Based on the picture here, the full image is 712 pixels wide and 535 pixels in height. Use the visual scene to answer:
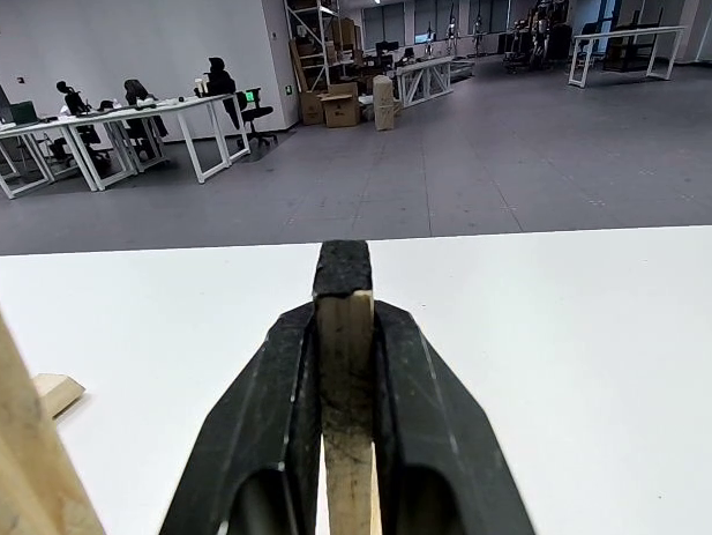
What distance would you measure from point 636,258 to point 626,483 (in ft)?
0.784

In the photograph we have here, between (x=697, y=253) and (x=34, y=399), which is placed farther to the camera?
(x=697, y=253)

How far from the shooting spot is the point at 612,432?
0.197 m

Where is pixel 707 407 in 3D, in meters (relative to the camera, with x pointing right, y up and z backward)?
(0.208, -0.082, -0.203)

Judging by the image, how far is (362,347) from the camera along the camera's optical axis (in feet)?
0.255

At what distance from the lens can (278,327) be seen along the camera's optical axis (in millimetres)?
78

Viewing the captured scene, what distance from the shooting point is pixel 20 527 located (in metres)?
0.062

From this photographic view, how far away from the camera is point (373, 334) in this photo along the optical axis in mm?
78

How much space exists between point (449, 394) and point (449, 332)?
22.9 centimetres

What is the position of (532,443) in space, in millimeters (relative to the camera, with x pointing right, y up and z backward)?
(100, -100, -196)

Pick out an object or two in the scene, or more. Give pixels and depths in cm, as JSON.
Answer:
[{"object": "crossbar", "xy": [346, 339], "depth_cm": 7.7}]

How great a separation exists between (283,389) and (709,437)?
25.4cm

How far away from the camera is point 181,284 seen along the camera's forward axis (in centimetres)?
39.4

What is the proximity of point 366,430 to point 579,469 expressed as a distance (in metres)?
0.165

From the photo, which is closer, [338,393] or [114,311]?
[338,393]

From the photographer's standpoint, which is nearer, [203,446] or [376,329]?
[203,446]

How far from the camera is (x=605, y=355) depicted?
0.245 meters

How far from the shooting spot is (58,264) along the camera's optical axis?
0.479 m
